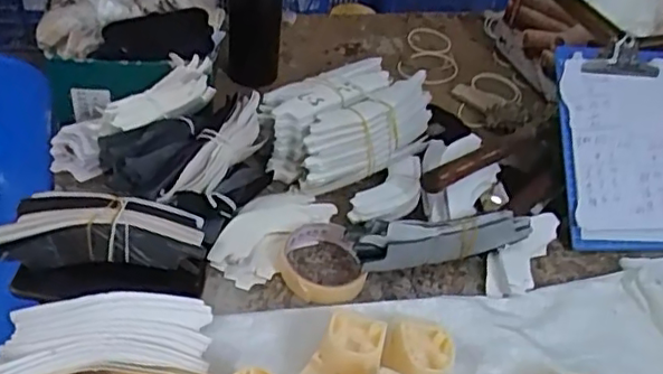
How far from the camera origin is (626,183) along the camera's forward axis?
748mm

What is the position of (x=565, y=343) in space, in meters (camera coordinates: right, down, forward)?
(0.215, 0.144, 0.619)

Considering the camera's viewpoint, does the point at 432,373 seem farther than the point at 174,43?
No

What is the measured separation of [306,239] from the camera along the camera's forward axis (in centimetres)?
66.5

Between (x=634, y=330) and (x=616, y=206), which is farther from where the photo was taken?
(x=616, y=206)

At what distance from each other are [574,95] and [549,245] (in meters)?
0.185

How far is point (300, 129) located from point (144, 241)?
0.208m

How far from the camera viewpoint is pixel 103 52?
0.682 meters

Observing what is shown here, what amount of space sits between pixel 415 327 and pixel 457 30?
583 millimetres

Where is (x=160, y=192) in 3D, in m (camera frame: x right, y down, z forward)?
(-0.168, 0.005, 0.653)

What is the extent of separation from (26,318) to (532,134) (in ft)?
1.869

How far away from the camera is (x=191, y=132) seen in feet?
2.259

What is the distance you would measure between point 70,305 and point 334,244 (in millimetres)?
258

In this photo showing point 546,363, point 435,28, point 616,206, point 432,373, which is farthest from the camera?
point 435,28

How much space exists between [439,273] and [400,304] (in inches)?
2.82

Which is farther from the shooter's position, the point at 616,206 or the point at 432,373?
the point at 616,206

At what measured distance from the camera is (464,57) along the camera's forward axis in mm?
1004

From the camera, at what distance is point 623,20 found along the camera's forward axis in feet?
2.966

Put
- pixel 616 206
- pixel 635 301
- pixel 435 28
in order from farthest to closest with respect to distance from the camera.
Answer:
pixel 435 28
pixel 616 206
pixel 635 301

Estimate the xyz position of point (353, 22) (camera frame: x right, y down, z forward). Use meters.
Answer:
(0.033, -0.243, 1.002)

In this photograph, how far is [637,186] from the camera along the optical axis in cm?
75.1

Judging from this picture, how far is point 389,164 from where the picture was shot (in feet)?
2.439

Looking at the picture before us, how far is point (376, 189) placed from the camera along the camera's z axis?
0.730 m
